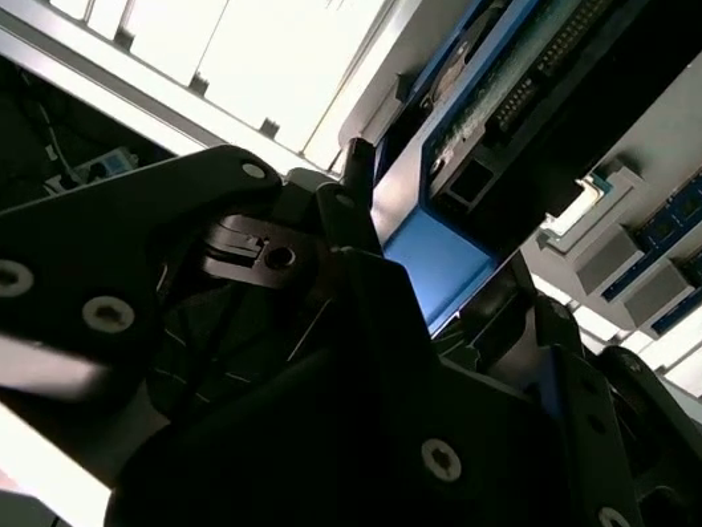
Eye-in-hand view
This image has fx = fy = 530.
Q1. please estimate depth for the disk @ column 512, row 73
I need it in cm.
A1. 10.4cm.

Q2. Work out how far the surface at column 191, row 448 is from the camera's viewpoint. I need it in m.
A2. 0.064m.

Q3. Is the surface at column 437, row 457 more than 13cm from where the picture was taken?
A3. No.

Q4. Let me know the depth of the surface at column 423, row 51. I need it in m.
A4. 0.232m.

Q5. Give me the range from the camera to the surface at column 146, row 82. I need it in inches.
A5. 10.2in.

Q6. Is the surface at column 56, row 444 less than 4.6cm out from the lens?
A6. No.

